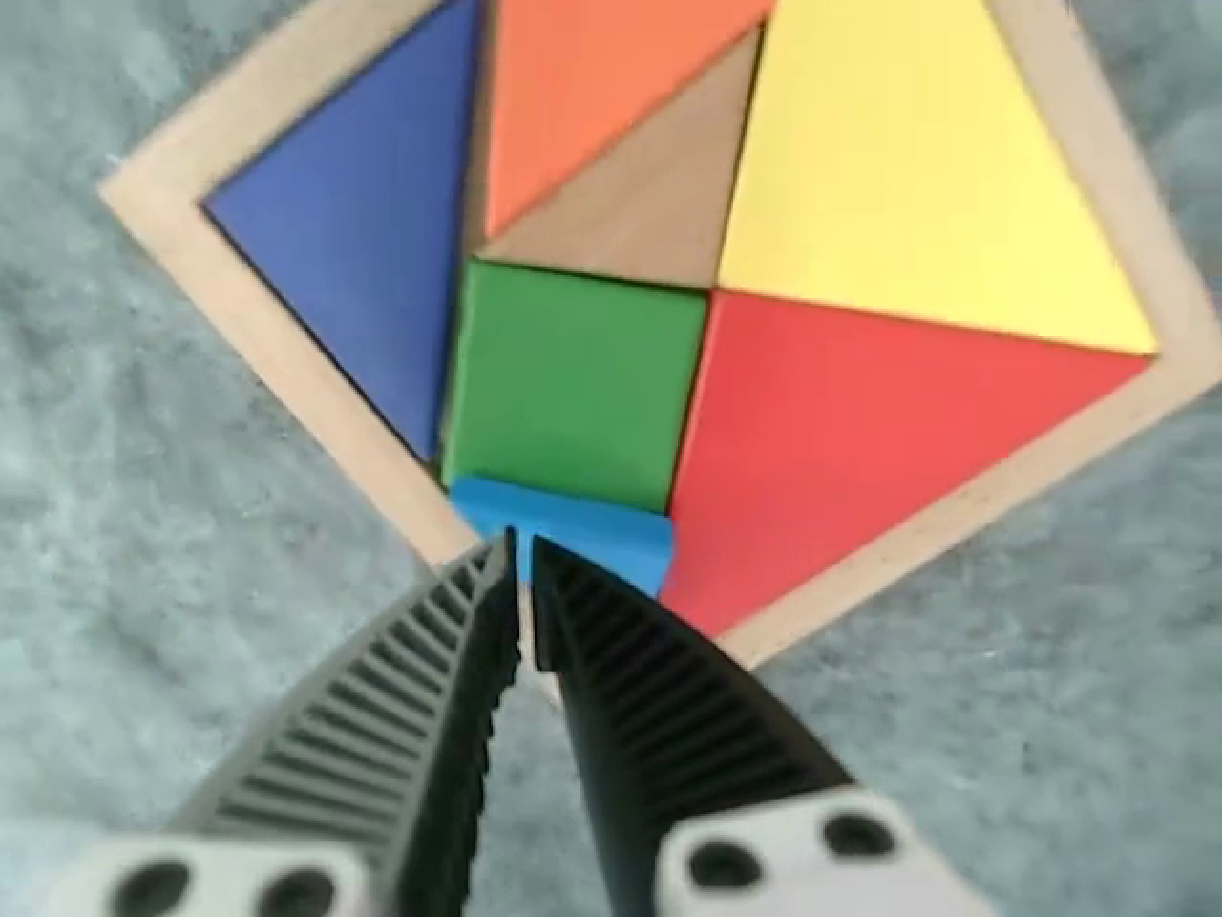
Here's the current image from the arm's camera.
Prompt: how wide would u say the green square is
(in mm) Just the number.
Response: 36

Prompt: How far does the red triangle near (869, 428) sit from the dark blue triangle near (363, 209)? (in mm) Just the number.
Response: 82

Prompt: What's the camera depth reading for the brown triangle near (642, 209)? (in mm) Just the number.
Response: 123

